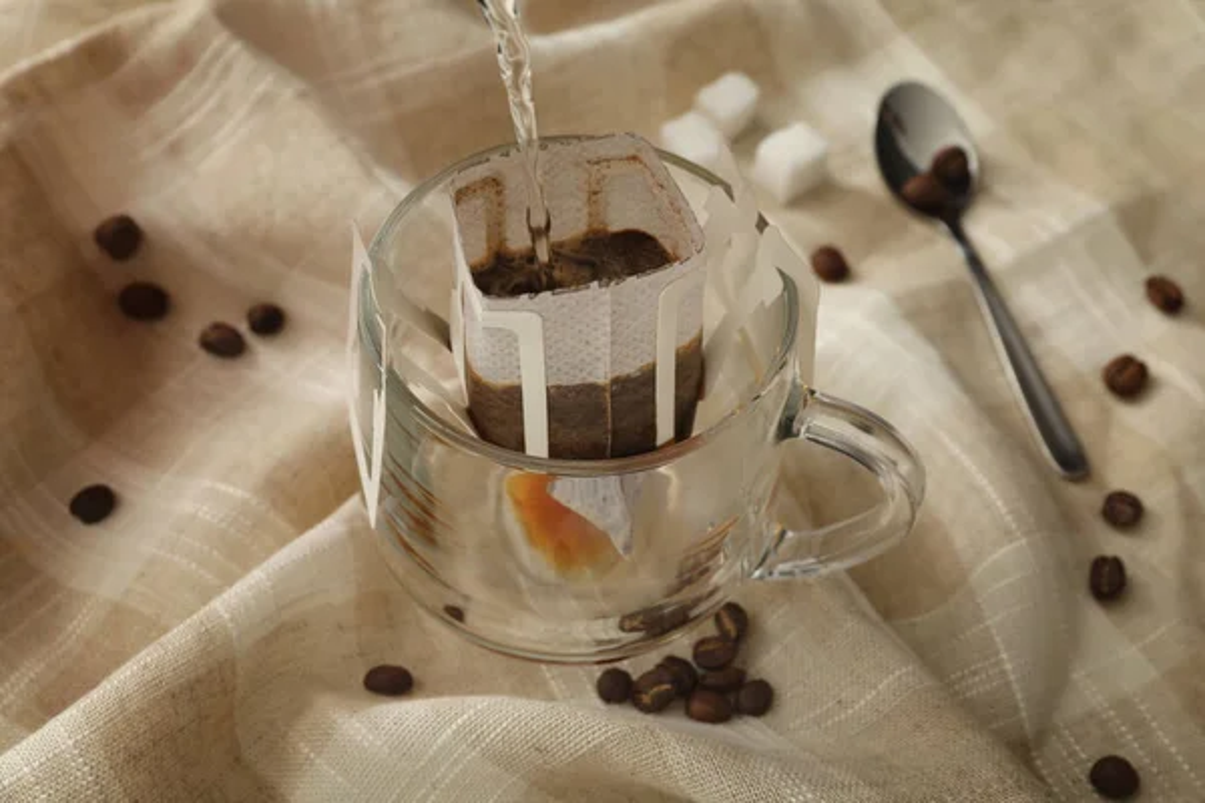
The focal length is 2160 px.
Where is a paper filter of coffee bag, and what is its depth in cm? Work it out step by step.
Position in the image: (591, 328)
Endpoints: (567, 143), (591, 456)
Apparent size = sqrt((591 - 567)**2 + (456 - 143)**2) = 314 px
Physical size ~ 5.9 cm
Depth = focal length * physical size / apparent size = 2160 * 5.9 / 314 = 40.6 cm
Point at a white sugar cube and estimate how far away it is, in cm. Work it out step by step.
Position in the image: (790, 161)
Endpoints: (766, 189), (816, 133)
Apparent size = sqrt((816 - 766)**2 + (189 - 133)**2) = 75 px
Physical size ~ 1.9 cm
Depth = focal length * physical size / apparent size = 2160 * 1.9 / 75 = 54.7 cm
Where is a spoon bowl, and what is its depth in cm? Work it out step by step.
Position in the image: (920, 143)
Endpoints: (892, 87), (956, 213)
Apparent size = sqrt((956 - 892)**2 + (213 - 87)**2) = 141 px
Physical size ~ 3.6 cm
Depth = focal length * physical size / apparent size = 2160 * 3.6 / 141 = 55.1 cm
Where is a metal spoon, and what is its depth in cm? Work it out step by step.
Position in the image: (914, 155)
Endpoints: (894, 87), (1075, 476)
Apparent size = sqrt((1075 - 894)**2 + (476 - 87)**2) = 429 px
Physical size ~ 10.9 cm
Depth = focal length * physical size / apparent size = 2160 * 10.9 / 429 = 54.9 cm
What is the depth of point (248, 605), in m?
0.442
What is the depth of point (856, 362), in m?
0.502
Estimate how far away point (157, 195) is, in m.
0.519
